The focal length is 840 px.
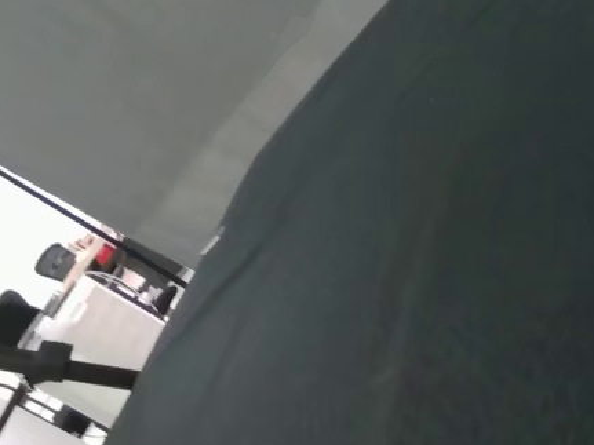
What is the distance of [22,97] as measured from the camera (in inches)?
70.82

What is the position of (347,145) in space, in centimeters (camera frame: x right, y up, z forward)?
(3.5, 5.4, 58.0)

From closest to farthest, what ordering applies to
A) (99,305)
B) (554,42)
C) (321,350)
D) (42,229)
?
(554,42), (321,350), (99,305), (42,229)

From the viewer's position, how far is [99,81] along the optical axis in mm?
1806

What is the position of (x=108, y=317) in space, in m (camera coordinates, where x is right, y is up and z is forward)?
(-0.605, -0.306, 2.779)

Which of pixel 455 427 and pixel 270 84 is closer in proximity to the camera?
pixel 455 427

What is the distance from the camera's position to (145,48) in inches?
70.06

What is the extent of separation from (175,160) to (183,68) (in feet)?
0.74

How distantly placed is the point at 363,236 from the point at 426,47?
0.602 ft

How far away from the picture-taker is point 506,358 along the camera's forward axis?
0.23 m

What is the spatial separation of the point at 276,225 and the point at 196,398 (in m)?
0.16

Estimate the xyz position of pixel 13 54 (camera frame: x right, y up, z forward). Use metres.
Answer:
(-0.570, 0.341, 1.745)

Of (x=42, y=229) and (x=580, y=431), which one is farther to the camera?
(x=42, y=229)

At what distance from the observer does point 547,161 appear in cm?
28.2

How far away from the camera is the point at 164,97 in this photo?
1.85m

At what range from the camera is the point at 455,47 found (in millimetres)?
482

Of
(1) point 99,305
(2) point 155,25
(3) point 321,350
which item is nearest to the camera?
(3) point 321,350

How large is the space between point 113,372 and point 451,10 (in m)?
0.51

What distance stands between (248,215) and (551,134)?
0.50 m

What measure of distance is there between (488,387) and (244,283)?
39.4cm

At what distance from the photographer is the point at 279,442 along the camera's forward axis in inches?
13.99

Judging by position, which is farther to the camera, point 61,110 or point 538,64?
point 61,110

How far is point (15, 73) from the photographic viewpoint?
1.77 metres
